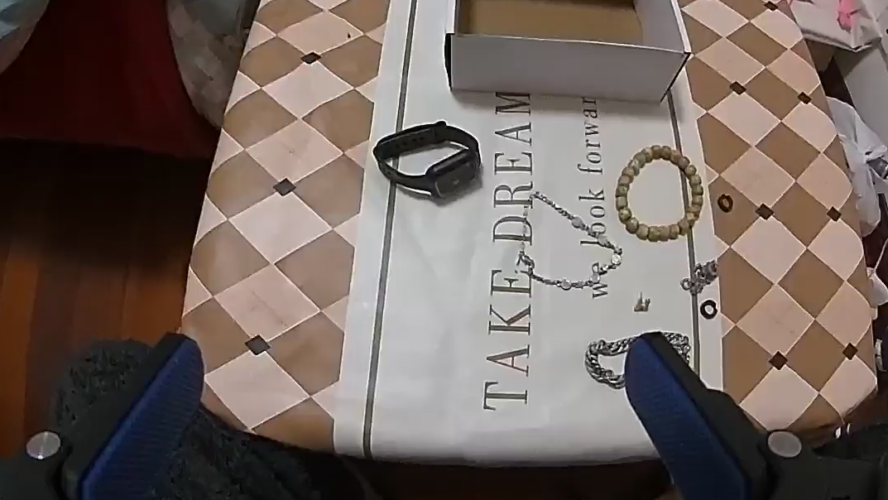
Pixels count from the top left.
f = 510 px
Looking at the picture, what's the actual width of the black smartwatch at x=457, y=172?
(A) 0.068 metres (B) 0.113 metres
(A) 0.068 metres
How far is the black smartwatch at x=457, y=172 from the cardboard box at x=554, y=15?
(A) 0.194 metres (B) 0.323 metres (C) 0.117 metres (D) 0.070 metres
(A) 0.194 metres
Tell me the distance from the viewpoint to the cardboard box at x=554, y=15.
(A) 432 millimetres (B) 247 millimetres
(A) 432 millimetres
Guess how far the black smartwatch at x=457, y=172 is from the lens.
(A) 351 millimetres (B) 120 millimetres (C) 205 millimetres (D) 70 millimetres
(A) 351 millimetres
